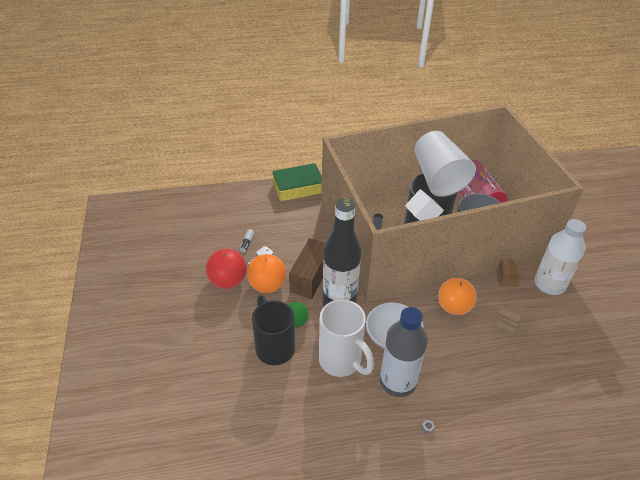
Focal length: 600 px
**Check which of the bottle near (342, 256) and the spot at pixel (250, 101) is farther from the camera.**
The spot at pixel (250, 101).

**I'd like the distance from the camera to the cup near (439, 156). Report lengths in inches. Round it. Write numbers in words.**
Forty-one inches.

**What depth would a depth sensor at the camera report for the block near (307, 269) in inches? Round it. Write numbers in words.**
Forty-one inches.

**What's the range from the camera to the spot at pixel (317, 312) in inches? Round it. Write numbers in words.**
Forty-one inches.

